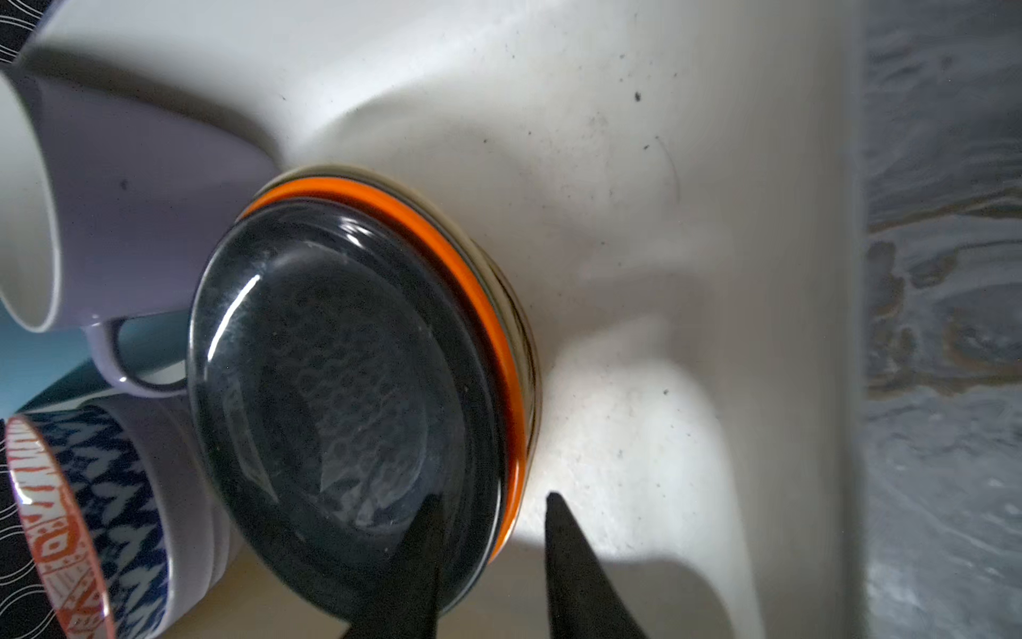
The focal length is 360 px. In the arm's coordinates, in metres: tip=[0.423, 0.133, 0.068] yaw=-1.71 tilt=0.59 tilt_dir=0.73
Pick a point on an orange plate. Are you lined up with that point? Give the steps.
Orange plate: pixel (335, 189)
Spot straight below the gripper: (504, 493)
Offset right in the picture ~ -0.055 m
Offset up in the picture ~ 0.083 m
Picture right, in the arm's axes = (cos(yaw), sin(yaw)) = (cos(-1.71), sin(-1.71)) = (-0.139, -0.990)
Picture up, in the arm's axes = (-sin(yaw), cos(yaw)) = (0.990, -0.139)
Move = offset right * picture right + offset up * picture up = -0.055 * (-0.139, -0.990) + 0.083 * (0.990, -0.139) = (0.090, 0.043) m
Target = tip + move = (0.423, 0.133) + (0.090, 0.043) = (0.513, 0.176) m
Length of the move = sqrt(0.090**2 + 0.043**2) = 0.100 m
Lined up (within 0.02 m)? 0.100 >= 0.02, so no
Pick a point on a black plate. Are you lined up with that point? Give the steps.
Black plate: pixel (346, 391)
Spot straight below the gripper: (504, 493)
Offset right in the picture ~ -0.052 m
Offset up in the picture ~ 0.023 m
Picture right, in the arm's axes = (cos(yaw), sin(yaw)) = (cos(-1.71), sin(-1.71)) = (-0.139, -0.990)
Picture up, in the arm's axes = (-sin(yaw), cos(yaw)) = (0.990, -0.139)
Move = offset right * picture right + offset up * picture up = -0.052 * (-0.139, -0.990) + 0.023 * (0.990, -0.139) = (0.030, 0.048) m
Target = tip + move = (0.423, 0.133) + (0.030, 0.048) = (0.453, 0.181) m
Length of the move = sqrt(0.030**2 + 0.048**2) = 0.057 m
Lined up (within 0.02 m)? 0.057 >= 0.02, so no
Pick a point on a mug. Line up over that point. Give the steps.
Mug: pixel (125, 182)
Spot straight below the gripper: (504, 493)
Offset right in the picture ~ -0.135 m
Offset up in the picture ~ 0.089 m
Picture right, in the arm's axes = (cos(yaw), sin(yaw)) = (cos(-1.71), sin(-1.71)) = (-0.139, -0.990)
Picture up, in the arm's axes = (-sin(yaw), cos(yaw)) = (0.990, -0.139)
Move = offset right * picture right + offset up * picture up = -0.135 * (-0.139, -0.990) + 0.089 * (0.990, -0.139) = (0.107, 0.121) m
Target = tip + move = (0.423, 0.133) + (0.107, 0.121) = (0.530, 0.254) m
Length of the move = sqrt(0.107**2 + 0.121**2) = 0.162 m
Lined up to begin with (within 0.02 m)? 0.162 >= 0.02, so no
